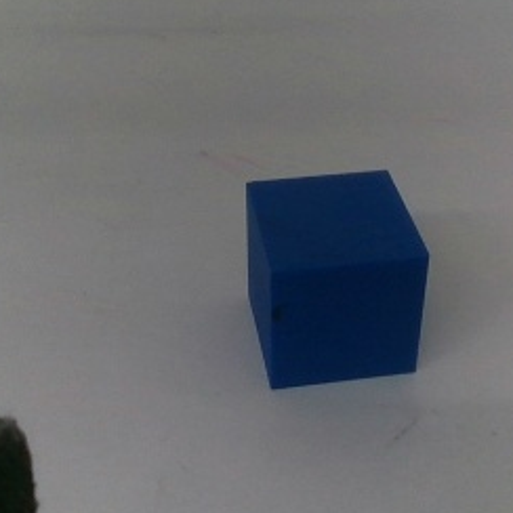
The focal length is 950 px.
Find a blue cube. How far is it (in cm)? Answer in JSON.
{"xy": [339, 257], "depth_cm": 28.8}
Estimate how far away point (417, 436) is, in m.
0.296
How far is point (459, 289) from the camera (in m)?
0.356
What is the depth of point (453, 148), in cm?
44.2
